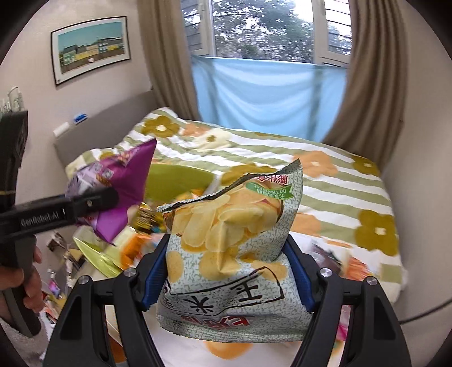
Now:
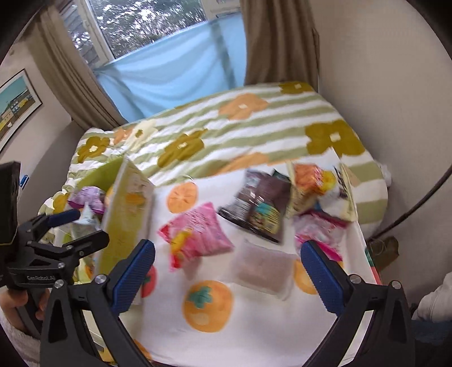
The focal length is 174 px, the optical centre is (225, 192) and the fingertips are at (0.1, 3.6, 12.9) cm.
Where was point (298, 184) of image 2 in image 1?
[348, 274]
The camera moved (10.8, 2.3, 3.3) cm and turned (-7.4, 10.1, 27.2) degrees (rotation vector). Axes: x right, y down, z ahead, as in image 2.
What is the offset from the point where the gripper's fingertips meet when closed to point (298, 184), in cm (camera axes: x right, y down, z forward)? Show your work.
In image 1: (348, 274)
Lens distortion: too large to triangulate
Estimated depth ≈ 26.0 cm
Right of the camera ≈ 11.6 cm
Down from the camera ≈ -1.3 cm
Offset = (right, down, depth) - fingertips = (11.6, -1.3, 26.0) - (0.1, 3.6, 12.9) = (11.5, -4.9, 13.1) cm
Between the fingers? no
